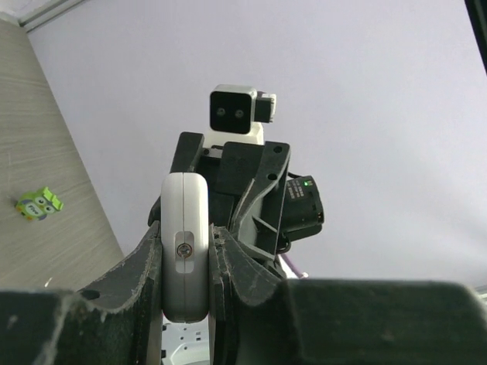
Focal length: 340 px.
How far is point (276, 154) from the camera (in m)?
0.28
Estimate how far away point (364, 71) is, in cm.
74.8
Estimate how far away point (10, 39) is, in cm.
75.0
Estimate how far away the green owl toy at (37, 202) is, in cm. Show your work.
True size ≈ 5.1 cm
Edges: (32, 192), (45, 217)
Size in the image = √((45 − 32)² + (217 − 192)²) = 28 px
Depth = focal length × true size ÷ size in the image = 340 × 5.1 ÷ 28 = 61.9 cm
